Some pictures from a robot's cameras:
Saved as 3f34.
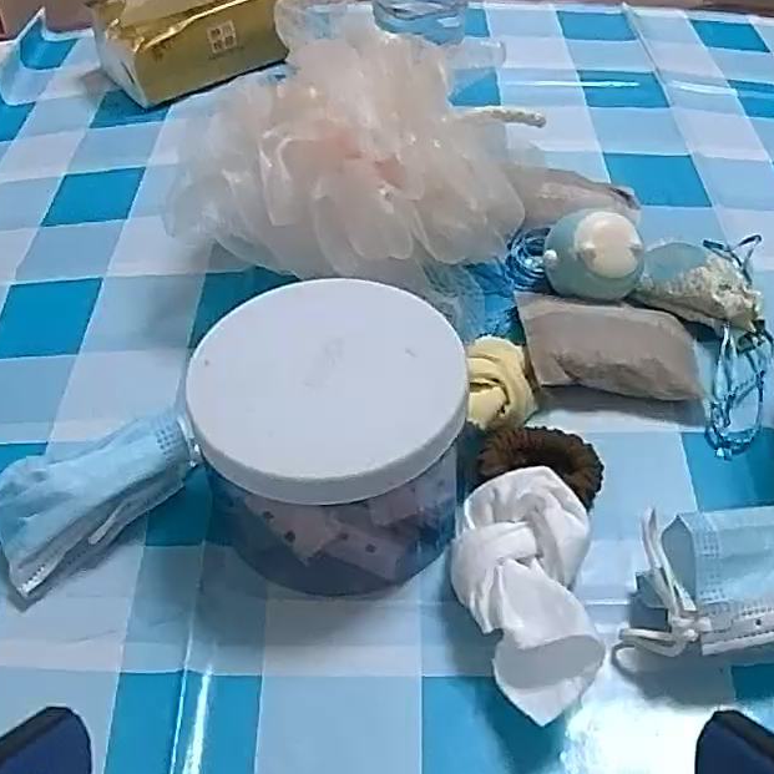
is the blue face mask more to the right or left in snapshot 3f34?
Left.
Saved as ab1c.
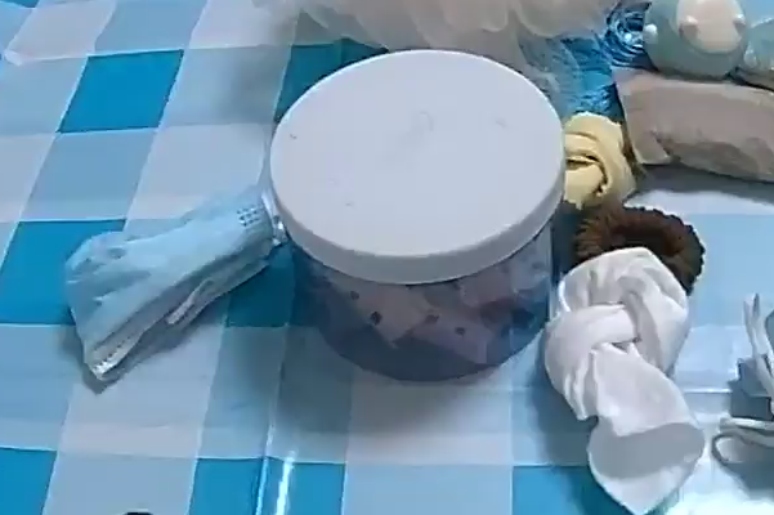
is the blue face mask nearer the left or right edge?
Left.
